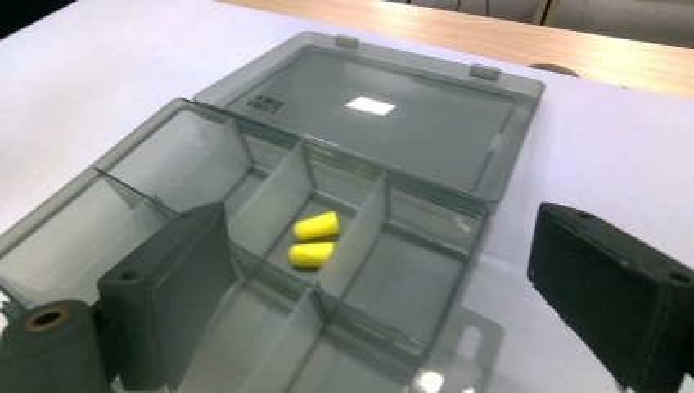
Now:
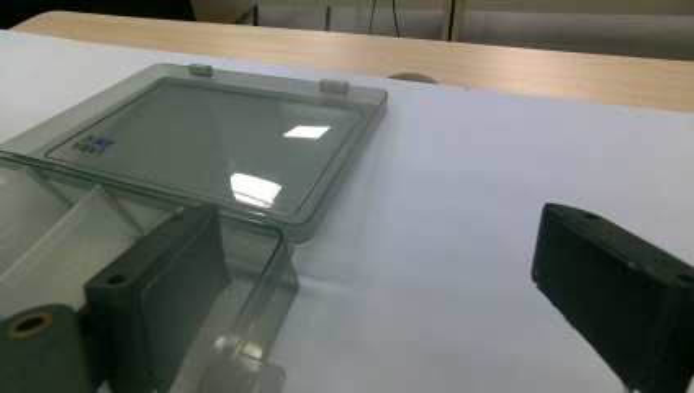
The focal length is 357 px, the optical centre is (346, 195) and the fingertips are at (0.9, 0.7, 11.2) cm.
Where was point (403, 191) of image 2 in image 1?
[563, 183]
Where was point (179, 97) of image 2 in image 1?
[325, 65]
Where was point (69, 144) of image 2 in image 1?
[243, 101]
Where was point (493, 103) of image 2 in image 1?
[654, 106]
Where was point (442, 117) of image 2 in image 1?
[598, 114]
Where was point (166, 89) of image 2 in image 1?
[312, 56]
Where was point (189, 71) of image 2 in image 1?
[335, 41]
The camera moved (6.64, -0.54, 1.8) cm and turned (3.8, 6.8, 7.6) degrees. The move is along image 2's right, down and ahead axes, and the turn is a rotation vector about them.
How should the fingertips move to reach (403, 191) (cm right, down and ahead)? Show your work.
Same point in image 1: (563, 183)
Lens distortion: small
Without the rotation = (563, 183) rotated by (-3.8, -6.8, -7.6) degrees = (507, 183)
Shift in x = 507 - 403 = 104 px
Pixels from centre = 507 - 346 = 161 px
Depth = (focal length * move right - pixels from centre * move ahead) / shift = (357 * 6.64 - 161 * 1.8) / 104 = (2370.48 - 289.8) / 104 = 2080.68 / 104 = 20.0 cm
Right of the camera = (x - centre x) * depth / focal length = (403 - 346) * 20.0 / 357 = 3.2 cm
Down from the camera = (y - centre y) * depth / focal length = (191 - 195) * 20.0 / 357 = -0.2 cm
Offset = (right, down, depth) - fingertips = (3.2, -0.2, 20.0) - (0.9, 0.7, 11.2) = (2.3, -0.9, 8.8) cm
Would the fingertips close on that exact spot? no
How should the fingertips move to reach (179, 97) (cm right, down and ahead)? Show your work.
Same point in image 1: (325, 65)
Lens distortion: small
Without the rotation = (325, 65) rotated by (-3.8, -6.8, -7.6) degrees = (268, 96)
Shift in x = 268 - 179 = 89 px
Pixels from centre = 268 - 346 = -78 px
Depth = (focal length * move right - pixels from centre * move ahead) / shift = (357 * 6.64 - (-78) * 1.8) / 89 = (2370.48 - (-140.4)) / 89 = 2510.88 / 89 = 28.2 cm
Right of the camera = (x - centre x) * depth / focal length = (179 - 346) * 28.2 / 357 = -13.2 cm
Down from the camera = (y - centre y) * depth / focal length = (97 - 195) * 28.2 / 357 = -7.7 cm
Offset = (right, down, depth) - fingertips = (-13.2, -7.7, 28.2) - (0.9, 0.7, 11.2) = (-14.1, -8.4, 17.0) cm
Would the fingertips close on that exact spot? no
